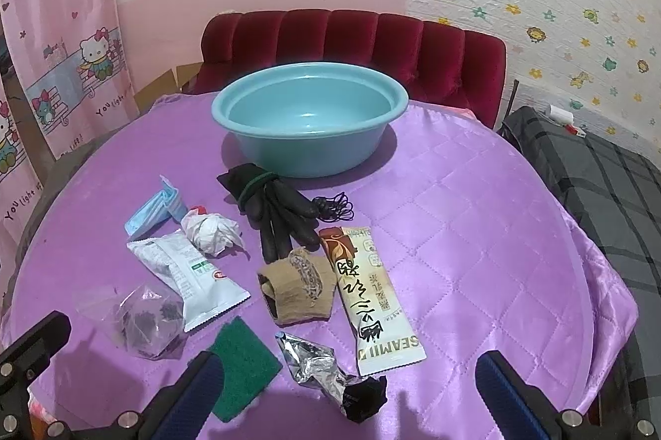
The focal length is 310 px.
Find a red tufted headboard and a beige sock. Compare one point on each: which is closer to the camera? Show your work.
Red tufted headboard: at (445, 65), depth ≈ 93.1 cm
Beige sock: at (298, 284), depth ≈ 24.1 cm
Compare the depths: 24.1 < 93.1
Closer: beige sock
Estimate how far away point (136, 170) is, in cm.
38.8
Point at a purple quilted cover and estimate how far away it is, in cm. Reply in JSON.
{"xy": [480, 251], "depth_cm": 32.2}
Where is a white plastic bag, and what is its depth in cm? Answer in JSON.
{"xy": [207, 293], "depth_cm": 25.7}
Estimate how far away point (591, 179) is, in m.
0.836
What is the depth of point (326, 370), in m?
0.217
